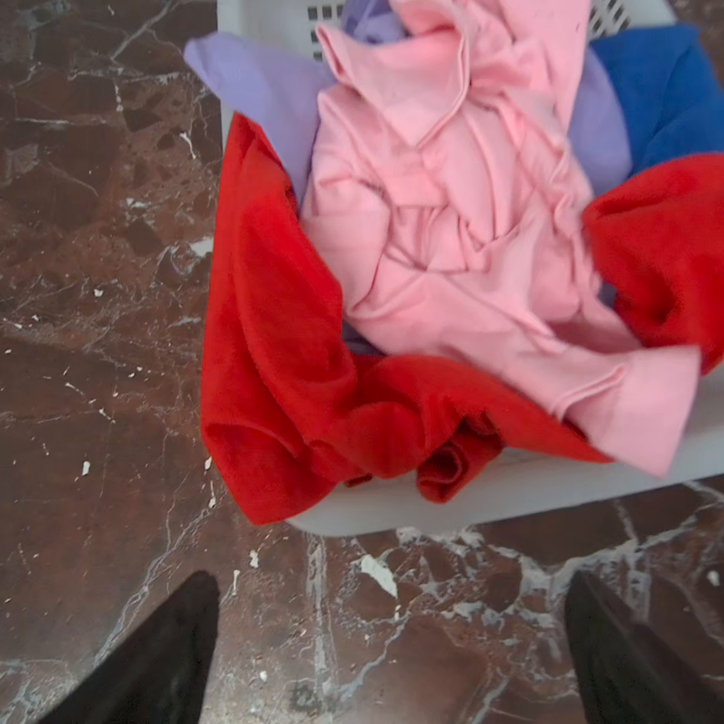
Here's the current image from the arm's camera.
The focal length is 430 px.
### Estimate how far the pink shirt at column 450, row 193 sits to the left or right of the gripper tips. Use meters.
right 0.033

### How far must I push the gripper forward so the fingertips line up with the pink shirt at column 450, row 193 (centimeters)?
15.6

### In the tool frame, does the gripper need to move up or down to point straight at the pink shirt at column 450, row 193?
up

